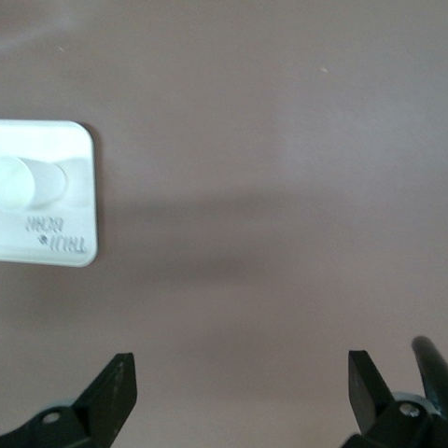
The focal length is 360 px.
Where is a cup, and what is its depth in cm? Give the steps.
Location: (19, 184)
Endpoints: (24, 159), (24, 209)
Apparent size = 209 - 159 = 50 px
True size ≈ 6.8 cm
Depth = focal length · true size / apparent size = 360 · 6.8 / 50 = 49.0 cm
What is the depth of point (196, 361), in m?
0.578
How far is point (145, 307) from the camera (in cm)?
57.4
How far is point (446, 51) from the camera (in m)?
0.462
